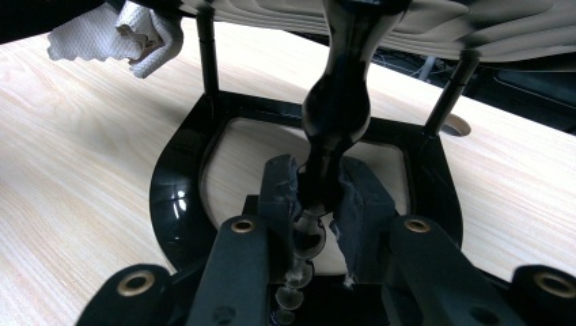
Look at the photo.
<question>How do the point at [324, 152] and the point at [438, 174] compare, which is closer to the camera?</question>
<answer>The point at [324, 152]</answer>
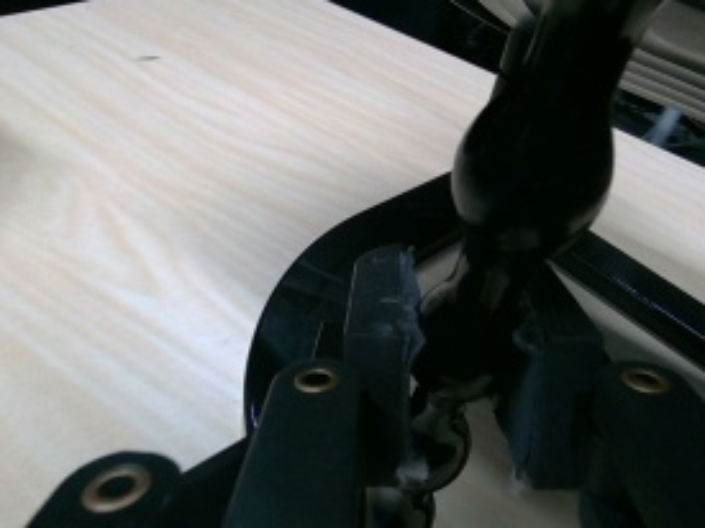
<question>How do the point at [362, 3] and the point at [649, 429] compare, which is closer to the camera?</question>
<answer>The point at [649, 429]</answer>
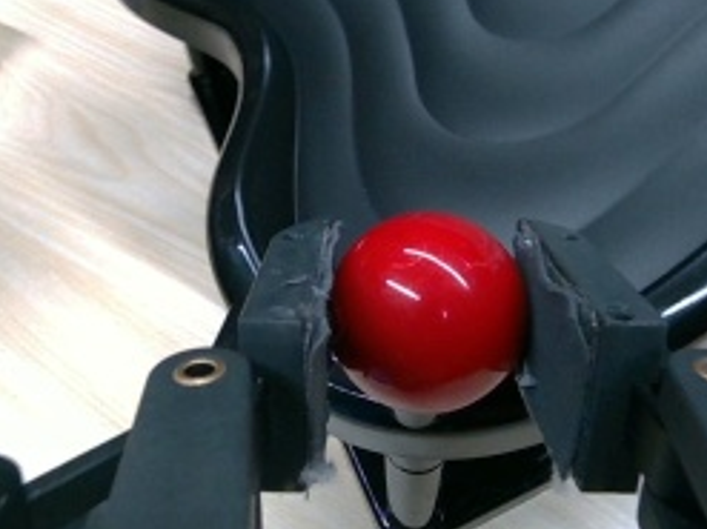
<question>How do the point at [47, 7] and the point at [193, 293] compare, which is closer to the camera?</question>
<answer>The point at [193, 293]</answer>
